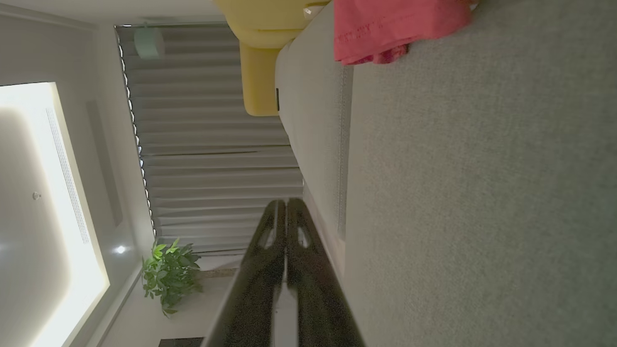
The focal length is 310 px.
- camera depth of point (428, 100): 20.9 centimetres
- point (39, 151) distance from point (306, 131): 277.3 centimetres
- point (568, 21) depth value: 12.0 centimetres
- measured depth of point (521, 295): 14.4 centimetres
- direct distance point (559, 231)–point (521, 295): 3.7 centimetres
